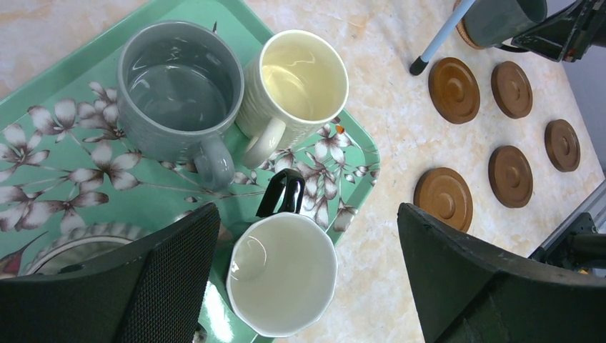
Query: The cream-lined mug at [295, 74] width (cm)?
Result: approximately 8.4 centimeters
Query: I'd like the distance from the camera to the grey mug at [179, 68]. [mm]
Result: approximately 304 millimeters
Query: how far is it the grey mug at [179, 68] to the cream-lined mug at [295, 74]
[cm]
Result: approximately 12.3 centimeters
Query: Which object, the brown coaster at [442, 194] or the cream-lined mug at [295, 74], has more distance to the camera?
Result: the brown coaster
